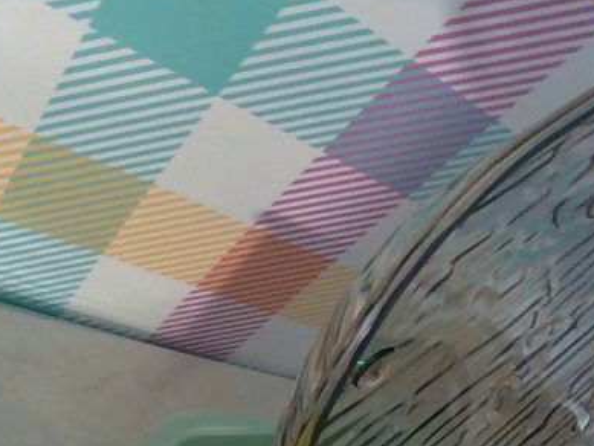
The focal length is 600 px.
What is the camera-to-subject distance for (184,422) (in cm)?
29.0

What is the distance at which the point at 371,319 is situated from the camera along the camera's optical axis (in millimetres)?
62

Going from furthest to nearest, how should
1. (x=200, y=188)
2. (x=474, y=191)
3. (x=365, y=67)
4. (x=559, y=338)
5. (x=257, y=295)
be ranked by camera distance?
(x=257, y=295) → (x=200, y=188) → (x=365, y=67) → (x=559, y=338) → (x=474, y=191)

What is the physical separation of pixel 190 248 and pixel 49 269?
11.8 centimetres

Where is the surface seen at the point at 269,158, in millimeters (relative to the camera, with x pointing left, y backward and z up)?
(20, -433, 45)

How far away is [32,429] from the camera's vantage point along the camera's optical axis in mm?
429

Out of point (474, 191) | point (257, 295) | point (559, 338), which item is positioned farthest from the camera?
point (257, 295)

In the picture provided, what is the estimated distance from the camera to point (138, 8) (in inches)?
13.46

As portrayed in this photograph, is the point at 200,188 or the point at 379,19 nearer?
the point at 379,19

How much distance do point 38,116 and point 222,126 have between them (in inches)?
4.63

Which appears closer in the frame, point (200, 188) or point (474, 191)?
point (474, 191)

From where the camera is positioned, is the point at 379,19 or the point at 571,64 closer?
the point at 379,19

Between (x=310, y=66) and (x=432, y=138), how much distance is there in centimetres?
11.1

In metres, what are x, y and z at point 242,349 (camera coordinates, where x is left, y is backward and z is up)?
(0.056, -0.604, -0.129)

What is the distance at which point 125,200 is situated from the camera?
0.443 metres

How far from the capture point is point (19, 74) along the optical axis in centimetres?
35.9

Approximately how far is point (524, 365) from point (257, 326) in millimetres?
468

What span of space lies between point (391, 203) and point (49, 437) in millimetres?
321

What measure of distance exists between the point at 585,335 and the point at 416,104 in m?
0.304

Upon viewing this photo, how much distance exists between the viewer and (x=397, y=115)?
1.384 feet

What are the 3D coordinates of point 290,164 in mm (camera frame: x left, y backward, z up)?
(5, -439, 42)

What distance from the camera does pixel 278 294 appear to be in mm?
547

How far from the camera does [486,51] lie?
0.394 m
